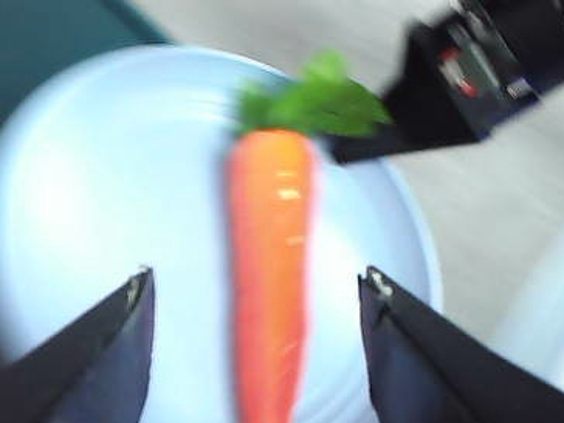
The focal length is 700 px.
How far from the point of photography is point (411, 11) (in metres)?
0.610

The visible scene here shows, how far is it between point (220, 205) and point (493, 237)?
0.227 m

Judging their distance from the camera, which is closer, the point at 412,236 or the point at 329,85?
the point at 329,85

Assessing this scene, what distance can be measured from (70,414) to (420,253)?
28.4 cm

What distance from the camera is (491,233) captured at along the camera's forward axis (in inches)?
19.11

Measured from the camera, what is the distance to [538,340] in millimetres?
446

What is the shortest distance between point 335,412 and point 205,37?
0.952ft

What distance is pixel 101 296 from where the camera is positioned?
0.980 ft

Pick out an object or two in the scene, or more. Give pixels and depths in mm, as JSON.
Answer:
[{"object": "carrot", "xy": [273, 288], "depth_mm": 301}]

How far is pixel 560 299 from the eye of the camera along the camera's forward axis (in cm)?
47.3

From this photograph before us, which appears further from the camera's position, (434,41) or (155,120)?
(155,120)

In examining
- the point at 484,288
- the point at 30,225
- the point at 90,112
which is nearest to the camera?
the point at 30,225

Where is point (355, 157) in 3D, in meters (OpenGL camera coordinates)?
(0.036, 0.027, -0.343)

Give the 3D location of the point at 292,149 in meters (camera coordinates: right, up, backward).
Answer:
(0.005, 0.029, -0.329)

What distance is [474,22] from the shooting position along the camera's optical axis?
0.978 ft

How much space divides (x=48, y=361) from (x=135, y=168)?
243 mm

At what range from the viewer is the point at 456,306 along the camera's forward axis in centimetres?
43.4

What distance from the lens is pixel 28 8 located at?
1.468 ft
